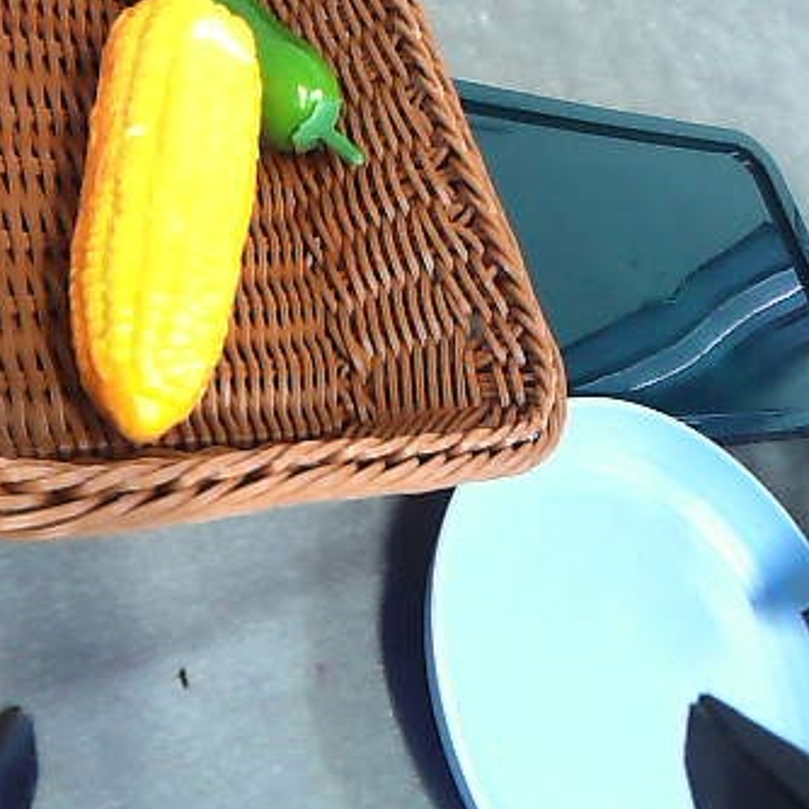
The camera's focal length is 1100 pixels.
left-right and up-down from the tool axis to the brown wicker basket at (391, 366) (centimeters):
right by 0.7 / down by 2.1
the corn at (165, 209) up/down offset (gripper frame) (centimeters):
up by 3.4
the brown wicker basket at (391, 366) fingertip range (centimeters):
23.1
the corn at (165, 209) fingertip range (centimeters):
19.4
